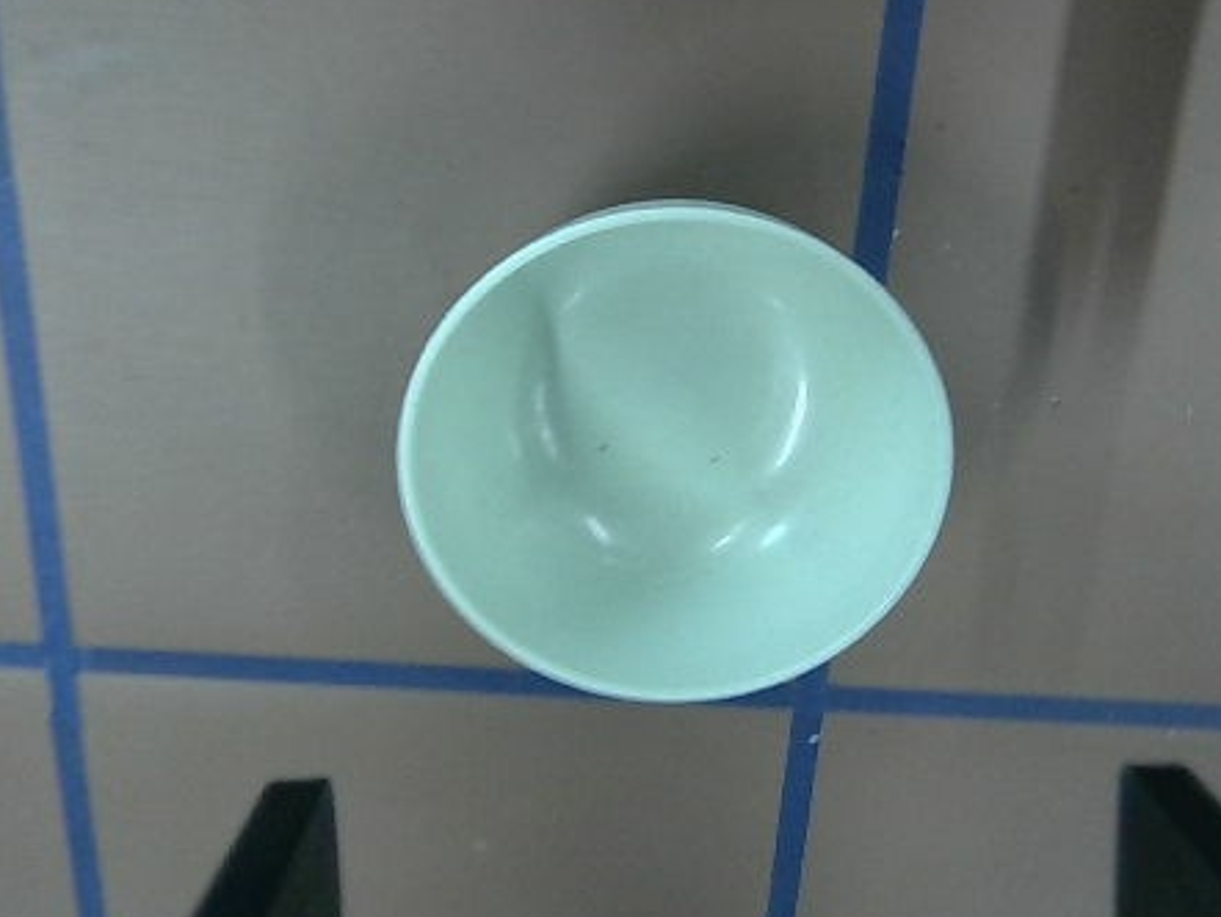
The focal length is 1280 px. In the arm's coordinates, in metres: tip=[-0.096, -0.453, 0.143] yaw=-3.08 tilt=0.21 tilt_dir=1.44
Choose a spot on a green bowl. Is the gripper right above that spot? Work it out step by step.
Green bowl: pixel (678, 418)
Spot straight below the gripper: (699, 372)
Gap right in the image ≈ -0.006 m
Gap up in the image ≈ -0.013 m
Image right, in the arm's axes = (cos(yaw), sin(yaw)) = (cos(-3.08), sin(-3.08)) = (-0.998, -0.062)
Image up, in the arm's axes = (-sin(yaw), cos(yaw)) = (0.062, -0.998)
Move = gap right × image right + gap up × image up = -0.006 × (-0.998, -0.062) + (-0.013) × (0.062, -0.998) = (0.005, 0.013) m
Goal = tip + move = (-0.096, -0.453) + (0.005, 0.013) = (-0.091, -0.440) m
Length of the move = √(0.005² + 0.013²) = 0.014 m
Lined up (within 0.02 m)? 0.014 < 0.02, so yes
